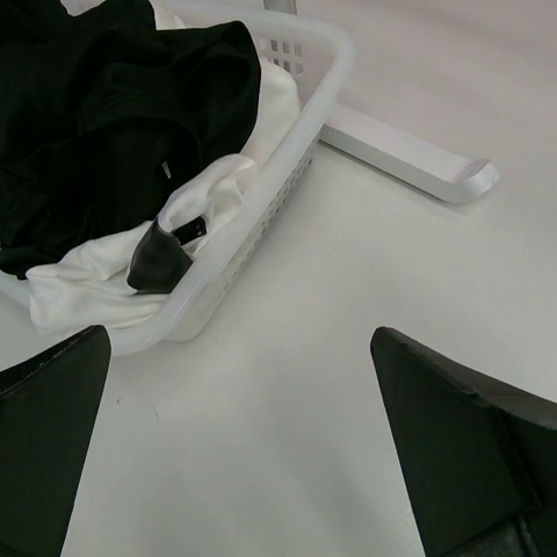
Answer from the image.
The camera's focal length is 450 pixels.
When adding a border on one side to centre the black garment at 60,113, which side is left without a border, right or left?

right

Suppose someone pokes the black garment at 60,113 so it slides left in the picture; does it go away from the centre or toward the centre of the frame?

away from the centre

